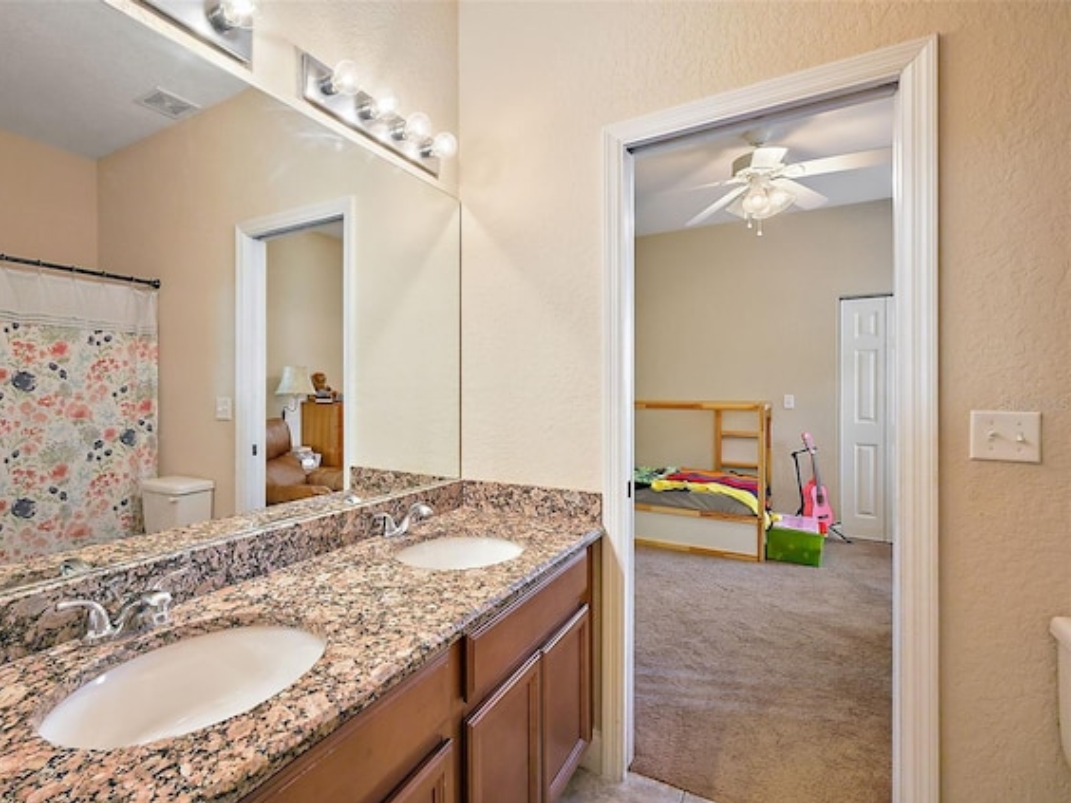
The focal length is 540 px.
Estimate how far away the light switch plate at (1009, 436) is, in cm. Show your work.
Endpoints: (969, 437), (1041, 437)
True span ≈ 16.7 cm
Span in the image = 1041 − 969 = 72 px
Distance = focal length × true span ÷ span in the image = 540 × 16.7 ÷ 72 = 125.2 cm
